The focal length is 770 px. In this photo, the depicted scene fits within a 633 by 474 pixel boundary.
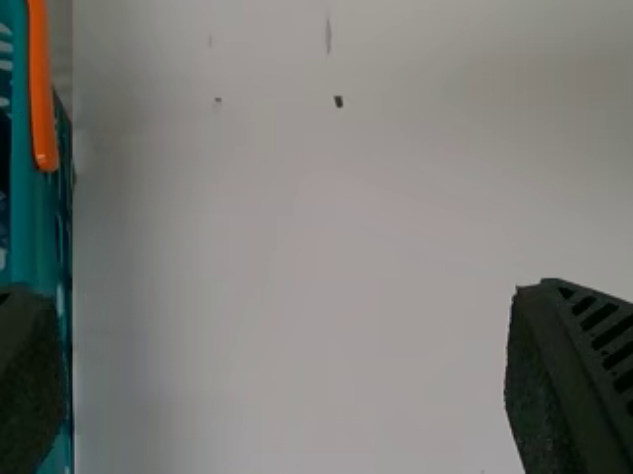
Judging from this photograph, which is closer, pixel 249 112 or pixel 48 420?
pixel 48 420

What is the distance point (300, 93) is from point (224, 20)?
2.17 inches

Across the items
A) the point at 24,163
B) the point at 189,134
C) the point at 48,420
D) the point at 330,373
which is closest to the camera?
the point at 48,420

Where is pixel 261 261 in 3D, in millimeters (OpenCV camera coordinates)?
(-25, 11, 349)

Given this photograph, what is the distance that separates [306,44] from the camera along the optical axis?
378 mm

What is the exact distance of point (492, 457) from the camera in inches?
12.77

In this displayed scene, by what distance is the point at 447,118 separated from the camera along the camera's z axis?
366 mm

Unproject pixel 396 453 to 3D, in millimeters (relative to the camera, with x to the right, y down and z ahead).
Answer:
(34, 92, 326)

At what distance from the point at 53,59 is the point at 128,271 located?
0.394ft

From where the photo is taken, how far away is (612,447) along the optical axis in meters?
0.083

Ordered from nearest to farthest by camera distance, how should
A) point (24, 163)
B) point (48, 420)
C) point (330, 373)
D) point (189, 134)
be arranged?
point (48, 420) < point (24, 163) < point (330, 373) < point (189, 134)

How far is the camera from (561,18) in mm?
380

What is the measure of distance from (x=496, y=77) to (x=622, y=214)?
3.50 inches

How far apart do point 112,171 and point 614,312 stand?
0.967 feet

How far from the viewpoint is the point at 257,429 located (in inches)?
12.96

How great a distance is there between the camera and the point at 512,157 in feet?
1.183

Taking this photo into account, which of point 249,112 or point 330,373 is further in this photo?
point 249,112

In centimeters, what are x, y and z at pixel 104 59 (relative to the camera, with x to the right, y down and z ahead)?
(-10.4, -8.7, 37.7)

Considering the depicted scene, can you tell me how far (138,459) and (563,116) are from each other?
251 millimetres

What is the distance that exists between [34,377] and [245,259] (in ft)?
0.794

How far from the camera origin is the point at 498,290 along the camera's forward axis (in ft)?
1.128

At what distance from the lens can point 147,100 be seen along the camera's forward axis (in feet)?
1.218

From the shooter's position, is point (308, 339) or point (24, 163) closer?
point (24, 163)
